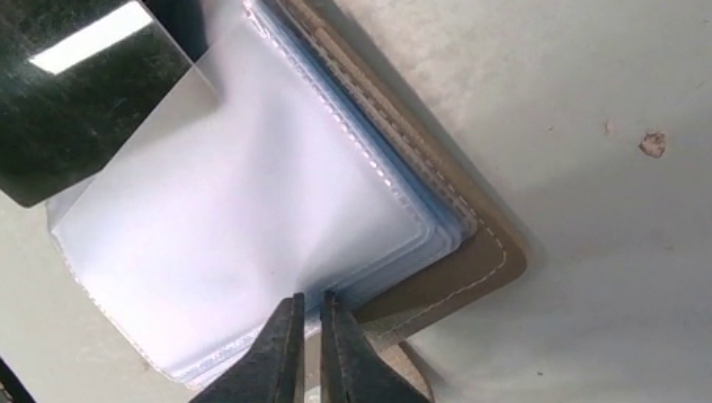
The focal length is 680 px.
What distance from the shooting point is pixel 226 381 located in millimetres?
94

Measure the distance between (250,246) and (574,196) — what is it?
0.067m

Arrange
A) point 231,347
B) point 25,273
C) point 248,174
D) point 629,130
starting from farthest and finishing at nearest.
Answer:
point 25,273, point 231,347, point 248,174, point 629,130

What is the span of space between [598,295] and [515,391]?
0.106ft

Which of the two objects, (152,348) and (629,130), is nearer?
(629,130)

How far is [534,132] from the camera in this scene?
116mm

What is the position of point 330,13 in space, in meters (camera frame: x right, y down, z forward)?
(-0.005, -0.033, 0.122)

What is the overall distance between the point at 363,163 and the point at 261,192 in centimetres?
2.4

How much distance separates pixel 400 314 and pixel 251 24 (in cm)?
6.5

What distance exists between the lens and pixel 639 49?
0.338ft

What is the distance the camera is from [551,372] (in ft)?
0.454

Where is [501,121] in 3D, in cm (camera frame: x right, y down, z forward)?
(2.5, -1.4, 11.8)

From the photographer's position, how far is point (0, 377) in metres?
0.264

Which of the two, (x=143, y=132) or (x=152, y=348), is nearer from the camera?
(x=143, y=132)

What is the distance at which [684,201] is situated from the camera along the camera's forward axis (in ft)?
0.362

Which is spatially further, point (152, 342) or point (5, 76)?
point (152, 342)

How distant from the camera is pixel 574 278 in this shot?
0.412 feet

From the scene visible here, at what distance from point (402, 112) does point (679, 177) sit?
4.7cm

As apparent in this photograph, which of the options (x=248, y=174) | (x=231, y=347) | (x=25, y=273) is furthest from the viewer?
(x=25, y=273)

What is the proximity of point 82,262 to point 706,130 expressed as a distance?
14.0cm

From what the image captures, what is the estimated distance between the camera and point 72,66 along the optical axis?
13.8 centimetres

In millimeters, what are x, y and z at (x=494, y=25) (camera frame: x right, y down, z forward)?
(22, -28, 111)

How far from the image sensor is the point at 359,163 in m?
0.126
